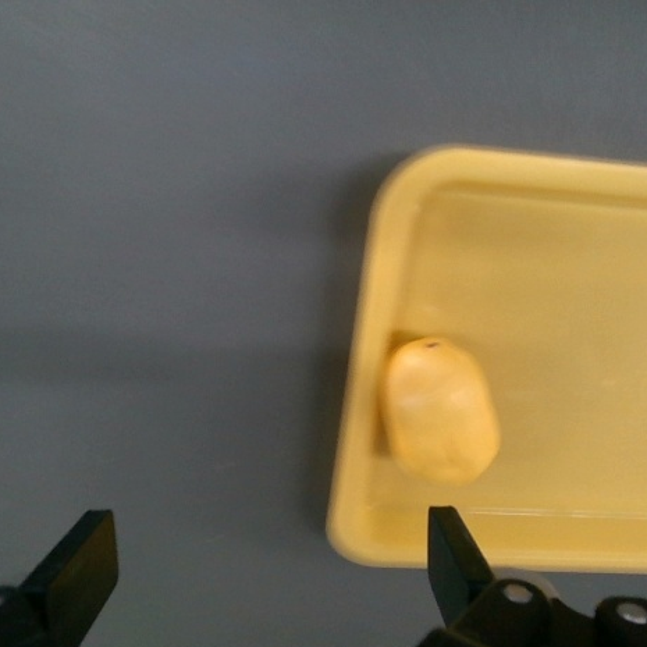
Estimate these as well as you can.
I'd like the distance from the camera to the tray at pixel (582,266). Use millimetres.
296
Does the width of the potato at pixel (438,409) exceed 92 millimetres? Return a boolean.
false
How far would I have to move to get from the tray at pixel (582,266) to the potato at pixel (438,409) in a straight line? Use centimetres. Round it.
12
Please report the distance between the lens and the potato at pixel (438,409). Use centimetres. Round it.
28
